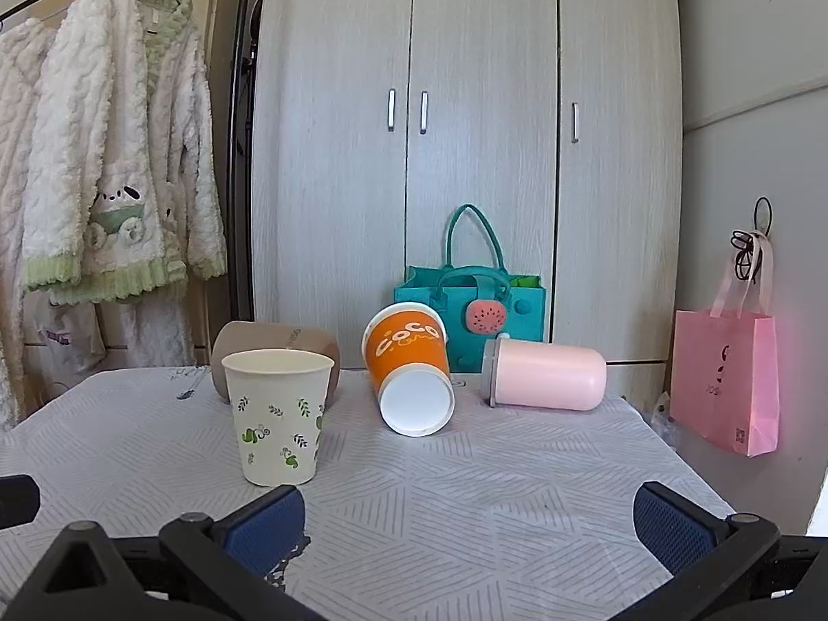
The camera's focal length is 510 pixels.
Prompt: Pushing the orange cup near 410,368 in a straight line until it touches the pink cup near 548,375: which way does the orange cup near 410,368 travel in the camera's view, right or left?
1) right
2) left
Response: 1

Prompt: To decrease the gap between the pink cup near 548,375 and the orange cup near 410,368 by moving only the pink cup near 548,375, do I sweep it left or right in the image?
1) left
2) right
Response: 1

